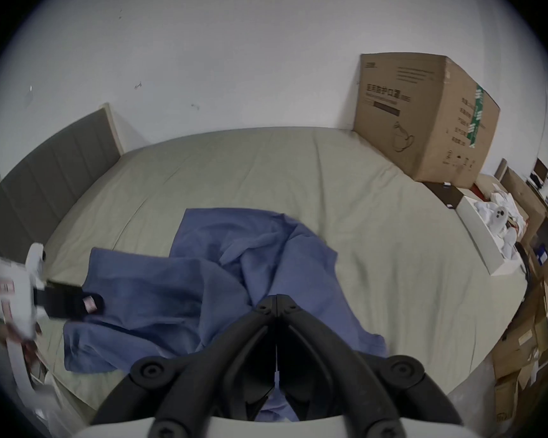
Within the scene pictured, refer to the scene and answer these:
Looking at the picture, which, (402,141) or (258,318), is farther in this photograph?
(402,141)

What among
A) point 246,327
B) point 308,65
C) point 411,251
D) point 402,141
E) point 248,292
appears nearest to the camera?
point 246,327

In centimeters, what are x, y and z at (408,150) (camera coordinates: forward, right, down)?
(54.9, 52.9, -27.4)

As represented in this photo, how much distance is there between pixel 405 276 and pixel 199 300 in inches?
14.10

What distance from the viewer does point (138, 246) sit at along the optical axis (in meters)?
0.32

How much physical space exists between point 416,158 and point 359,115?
51.5 centimetres

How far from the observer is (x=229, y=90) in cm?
78.0

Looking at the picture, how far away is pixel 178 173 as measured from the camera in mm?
553

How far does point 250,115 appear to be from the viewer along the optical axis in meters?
0.89

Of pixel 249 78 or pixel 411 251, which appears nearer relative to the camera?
pixel 411 251

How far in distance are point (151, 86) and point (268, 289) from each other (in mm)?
1166

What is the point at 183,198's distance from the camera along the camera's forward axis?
44.1 cm

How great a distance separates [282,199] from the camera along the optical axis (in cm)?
42.7

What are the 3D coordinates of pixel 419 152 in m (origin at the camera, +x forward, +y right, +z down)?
(0.494, 0.535, -0.251)

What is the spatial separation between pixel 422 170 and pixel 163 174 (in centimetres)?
95.6

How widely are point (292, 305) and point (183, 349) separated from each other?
203mm

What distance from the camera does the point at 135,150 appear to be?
846 mm

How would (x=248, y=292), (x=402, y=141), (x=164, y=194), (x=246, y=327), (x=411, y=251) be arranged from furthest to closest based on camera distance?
1. (x=402, y=141)
2. (x=164, y=194)
3. (x=411, y=251)
4. (x=248, y=292)
5. (x=246, y=327)

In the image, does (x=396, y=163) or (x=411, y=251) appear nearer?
(x=411, y=251)

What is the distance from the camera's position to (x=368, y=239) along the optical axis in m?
0.34

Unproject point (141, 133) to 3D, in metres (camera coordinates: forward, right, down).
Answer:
(0.845, -0.826, -0.540)

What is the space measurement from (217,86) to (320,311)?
1050 millimetres

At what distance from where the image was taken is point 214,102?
81.7 centimetres
